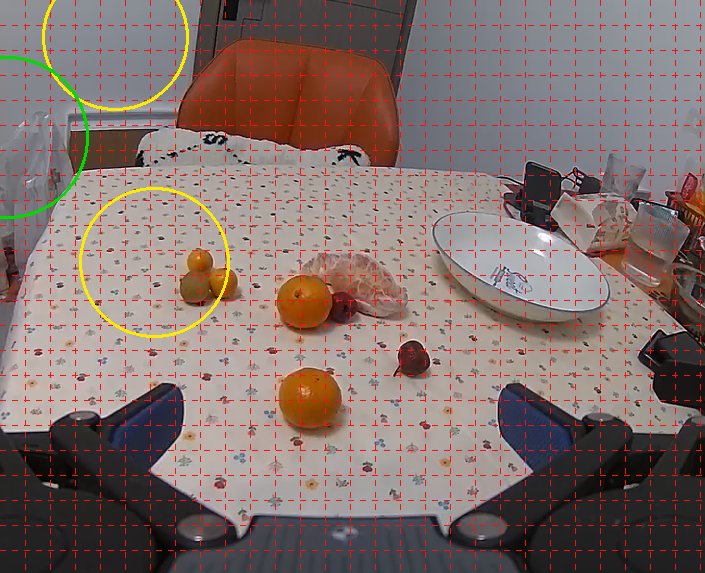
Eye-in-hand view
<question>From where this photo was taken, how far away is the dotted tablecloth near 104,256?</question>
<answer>roughly 41.6 cm</answer>
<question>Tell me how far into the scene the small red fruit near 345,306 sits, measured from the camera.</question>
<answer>roughly 39.6 cm</answer>
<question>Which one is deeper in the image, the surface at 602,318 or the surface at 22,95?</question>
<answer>the surface at 22,95</answer>
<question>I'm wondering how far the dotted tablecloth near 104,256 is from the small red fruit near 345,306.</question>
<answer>roughly 23.7 cm</answer>
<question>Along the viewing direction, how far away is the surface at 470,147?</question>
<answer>roughly 163.1 cm</answer>
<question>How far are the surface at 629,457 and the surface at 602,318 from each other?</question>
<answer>roughly 47.2 cm</answer>
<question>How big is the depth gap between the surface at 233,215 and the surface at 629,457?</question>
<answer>roughly 45.5 cm</answer>
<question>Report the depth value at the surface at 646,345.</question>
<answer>roughly 44.0 cm</answer>
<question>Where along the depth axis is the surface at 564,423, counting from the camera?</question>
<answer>roughly 10.0 cm</answer>
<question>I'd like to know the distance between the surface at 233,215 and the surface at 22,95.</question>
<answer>roughly 153.7 cm</answer>
